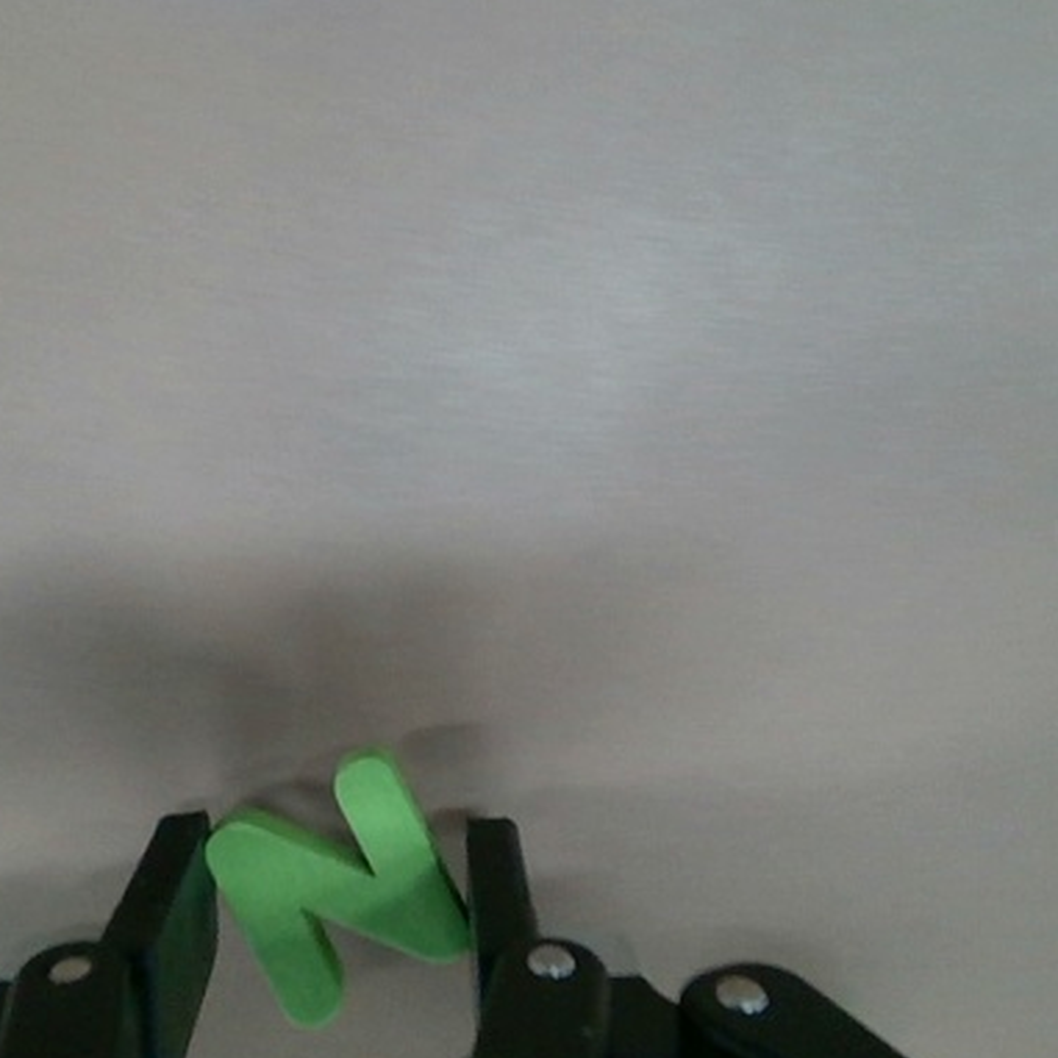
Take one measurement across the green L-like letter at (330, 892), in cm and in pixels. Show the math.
Actual size ≈ 3.0 cm
Endpoints: (245, 934), (432, 843)
Size in the image = sqrt((432 - 245)^2 + (934 - 843)^2) = 208 px
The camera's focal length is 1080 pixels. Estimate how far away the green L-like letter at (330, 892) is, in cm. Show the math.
Depth = focal length * actual size / size in the image = 1080 * 3.0 / 208 = 15.6 cm
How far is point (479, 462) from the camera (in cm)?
17.1
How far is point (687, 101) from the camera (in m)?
0.164
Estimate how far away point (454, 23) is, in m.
0.165
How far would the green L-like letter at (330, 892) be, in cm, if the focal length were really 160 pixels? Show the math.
Depth = focal length * actual size / size in the image = 160 * 3.0 / 208 = 2.3 cm
